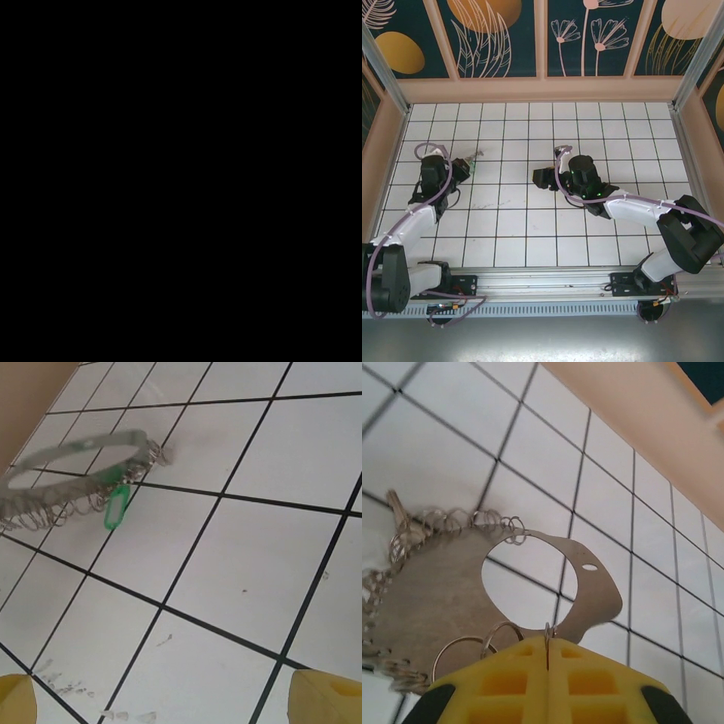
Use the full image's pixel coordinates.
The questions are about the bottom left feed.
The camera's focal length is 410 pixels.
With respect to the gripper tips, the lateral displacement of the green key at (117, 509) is 1.5 inches to the left.
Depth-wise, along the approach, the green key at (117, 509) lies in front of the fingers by 11.8 inches.
